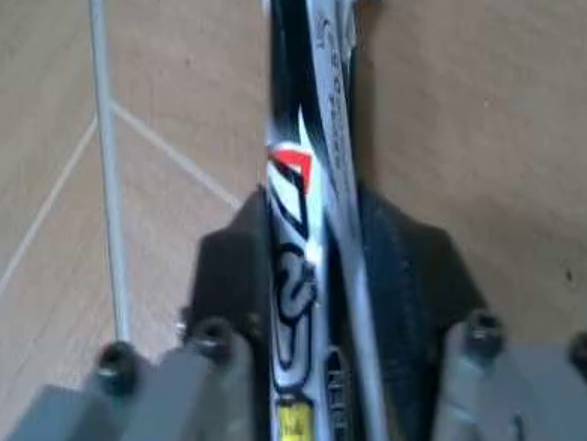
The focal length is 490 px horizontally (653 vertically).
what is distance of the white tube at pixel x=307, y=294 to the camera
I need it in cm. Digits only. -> 12.3
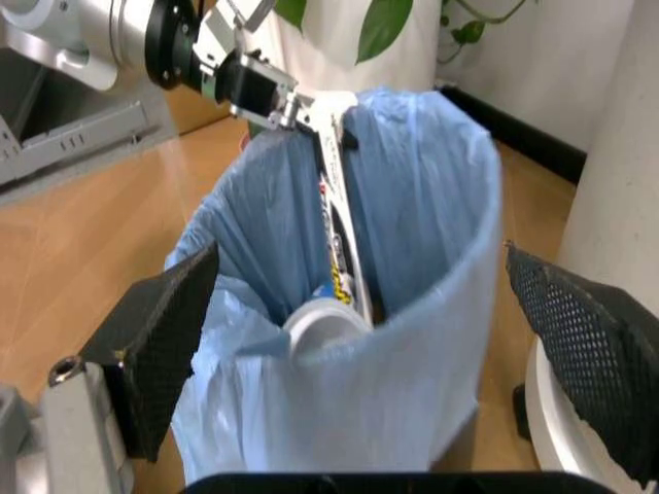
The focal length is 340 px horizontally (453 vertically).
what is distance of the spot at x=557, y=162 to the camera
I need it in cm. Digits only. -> 81.6
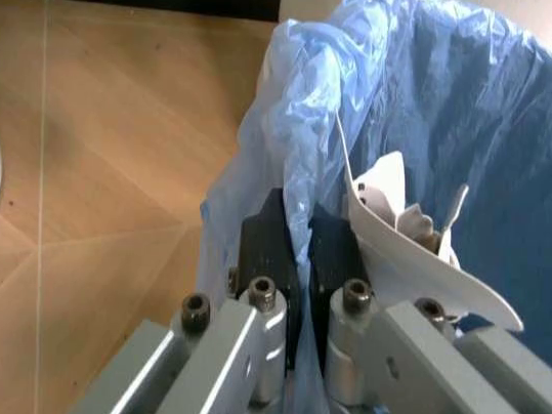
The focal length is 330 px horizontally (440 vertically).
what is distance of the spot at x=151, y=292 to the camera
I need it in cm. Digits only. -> 46.2
